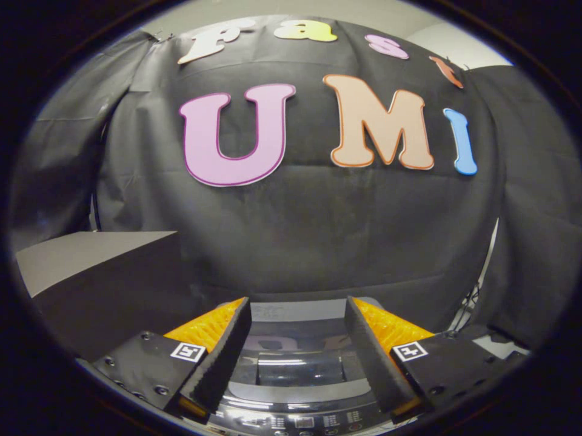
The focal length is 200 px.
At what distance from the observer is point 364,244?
48.2cm

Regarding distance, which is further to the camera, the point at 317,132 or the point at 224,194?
the point at 224,194

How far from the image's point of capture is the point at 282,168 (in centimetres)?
43.8

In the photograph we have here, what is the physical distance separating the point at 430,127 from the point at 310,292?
26.06 inches

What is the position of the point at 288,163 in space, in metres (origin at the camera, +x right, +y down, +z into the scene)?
(-0.006, -0.142, 0.435)

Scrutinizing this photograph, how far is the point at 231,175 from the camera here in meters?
0.44

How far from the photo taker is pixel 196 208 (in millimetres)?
465

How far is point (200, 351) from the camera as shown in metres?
0.06

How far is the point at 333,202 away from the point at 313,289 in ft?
0.88

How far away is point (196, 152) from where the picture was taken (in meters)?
0.43

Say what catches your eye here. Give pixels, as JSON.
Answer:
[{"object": "shut washing machine lid", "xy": [299, 363]}]

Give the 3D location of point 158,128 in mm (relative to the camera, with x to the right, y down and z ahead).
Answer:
(-380, -293, 413)

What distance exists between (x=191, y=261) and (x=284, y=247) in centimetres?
26.6

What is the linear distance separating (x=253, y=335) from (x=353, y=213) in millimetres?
378

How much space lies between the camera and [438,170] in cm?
45.1

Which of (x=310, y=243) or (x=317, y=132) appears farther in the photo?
(x=310, y=243)

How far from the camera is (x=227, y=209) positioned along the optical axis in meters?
0.46
